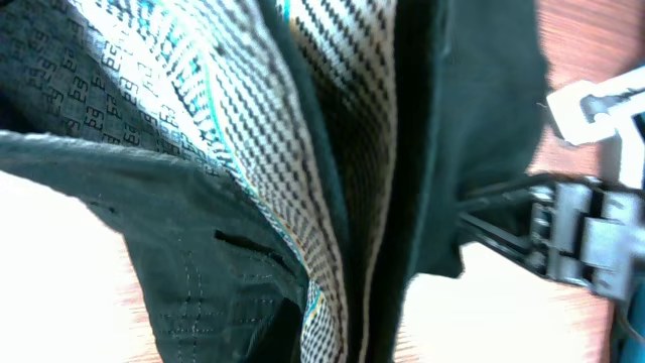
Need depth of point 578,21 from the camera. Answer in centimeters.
29.6cm.
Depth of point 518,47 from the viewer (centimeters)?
27.6cm.
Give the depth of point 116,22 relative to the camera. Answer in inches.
6.7in.
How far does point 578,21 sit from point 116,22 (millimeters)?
371mm.
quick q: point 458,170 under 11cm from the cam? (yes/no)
No.
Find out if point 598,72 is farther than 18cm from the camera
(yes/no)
Yes.
